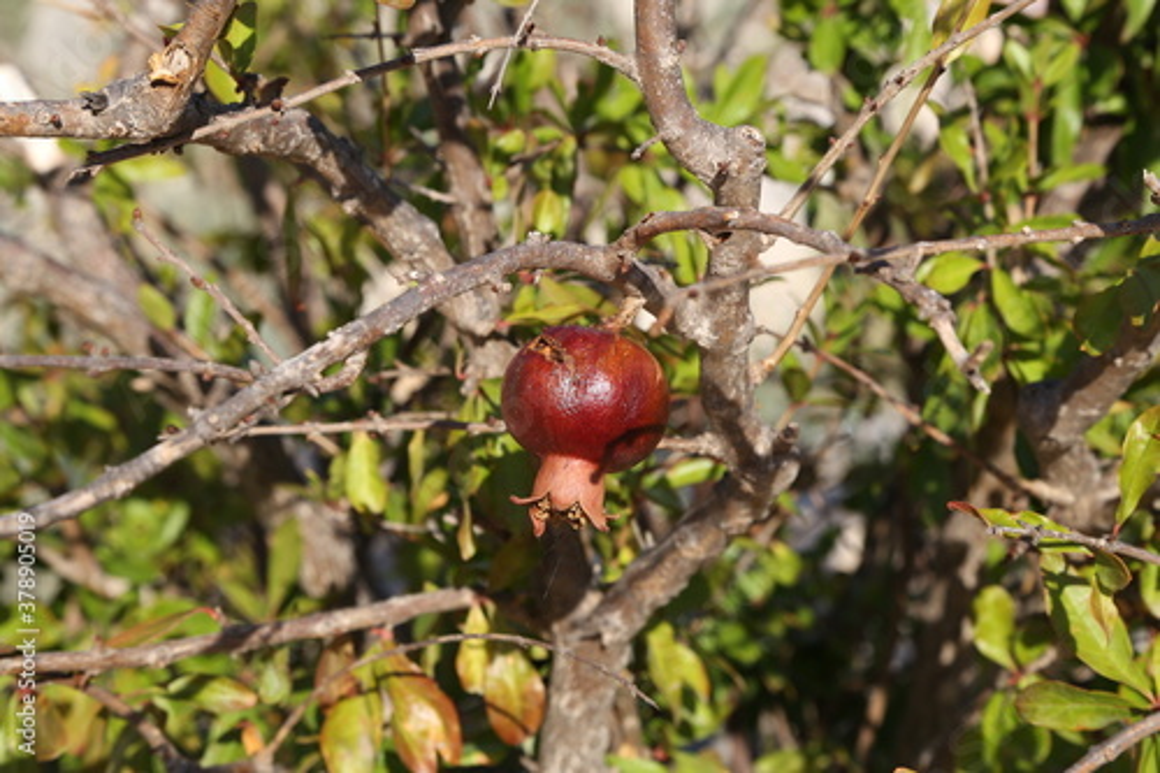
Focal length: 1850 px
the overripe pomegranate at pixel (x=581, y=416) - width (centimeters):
5
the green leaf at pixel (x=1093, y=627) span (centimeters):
6
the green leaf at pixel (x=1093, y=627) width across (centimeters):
2
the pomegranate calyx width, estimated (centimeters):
3
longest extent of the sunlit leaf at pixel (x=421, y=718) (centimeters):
5
